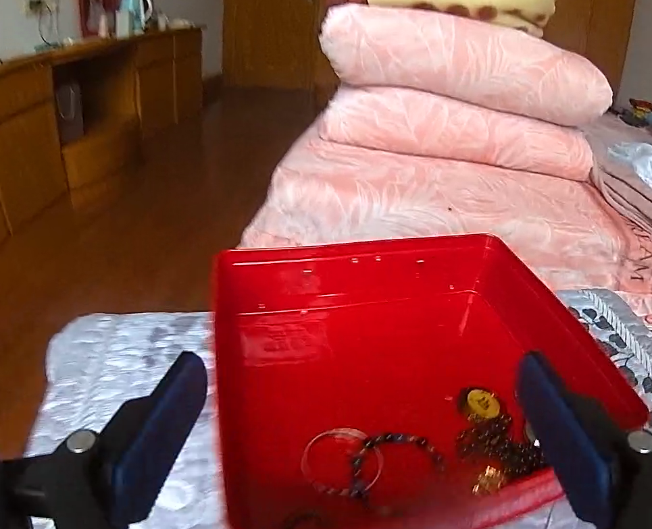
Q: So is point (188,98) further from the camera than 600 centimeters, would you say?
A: No.
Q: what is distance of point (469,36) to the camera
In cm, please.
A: Around 71.7 centimeters.
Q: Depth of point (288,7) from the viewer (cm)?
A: Roughly 327.5 centimeters from the viewpoint.
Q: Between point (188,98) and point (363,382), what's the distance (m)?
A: About 2.603 meters.
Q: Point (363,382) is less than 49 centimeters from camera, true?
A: Yes.
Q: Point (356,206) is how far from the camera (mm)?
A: Around 714 millimeters.
